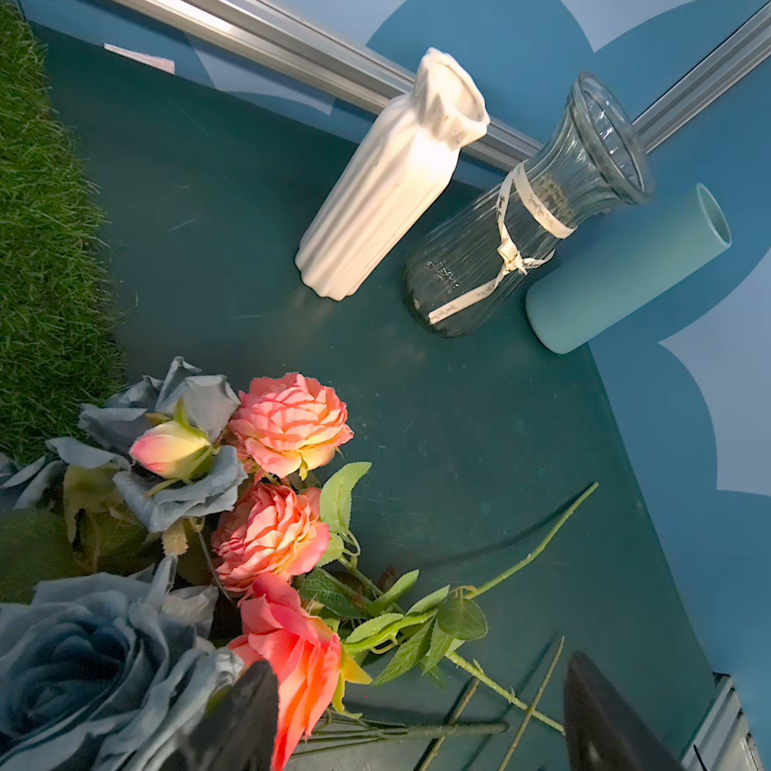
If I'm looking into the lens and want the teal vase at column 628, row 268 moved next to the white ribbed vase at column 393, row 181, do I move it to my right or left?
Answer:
right
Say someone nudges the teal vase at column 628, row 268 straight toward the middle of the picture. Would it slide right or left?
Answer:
left
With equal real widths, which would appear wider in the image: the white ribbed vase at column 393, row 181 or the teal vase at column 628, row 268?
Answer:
the white ribbed vase
